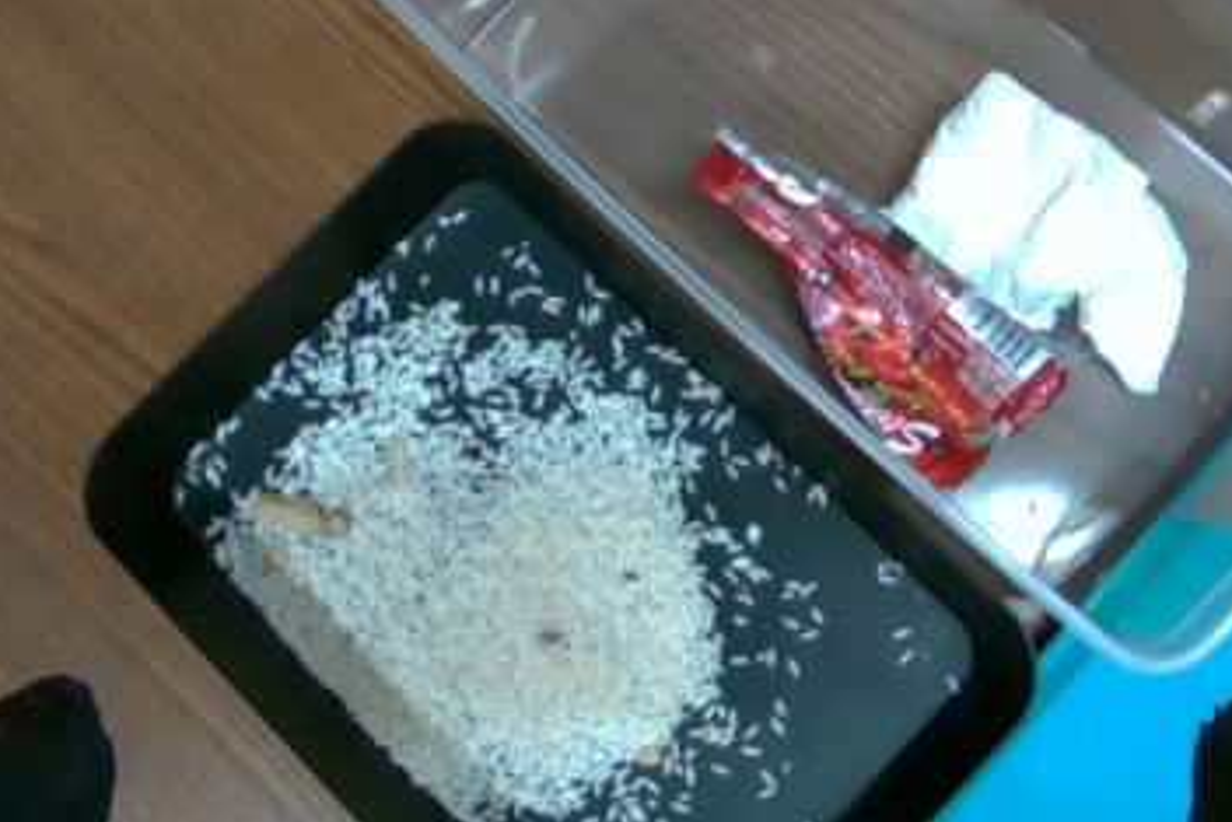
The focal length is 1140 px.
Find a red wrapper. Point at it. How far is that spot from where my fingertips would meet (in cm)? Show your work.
Where the fingertips would meet: pixel (648, 746), depth ≈ 9.5 cm
Red wrapper: pixel (946, 372), depth ≈ 36.3 cm
Forward = object depth - fingertip depth = 36.3 - 9.5 = 26.8 cm
Right of the fingertips ≈ 9.2 cm
Down from the fingertips ≈ -2.5 cm
Straight-line distance = √(forward² + right² + down²) = √(26.8² + 9.2² + (-2.5)²) = 28.4 cm
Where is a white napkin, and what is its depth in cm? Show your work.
Location: (1023, 204)
Edges: (932, 144), (1182, 305)
Apparent size = √((1182 - 932)² + (305 - 144)²) = 297 px
Real size ≈ 9.8 cm
Depth = focal length × real size / apparent size = 1140 × 9.8 / 297 = 37.6 cm
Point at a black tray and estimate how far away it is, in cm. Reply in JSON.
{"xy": [449, 159], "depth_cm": 41.4}
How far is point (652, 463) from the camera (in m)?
0.401
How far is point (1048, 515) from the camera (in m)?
0.391
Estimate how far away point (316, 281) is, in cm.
40.7
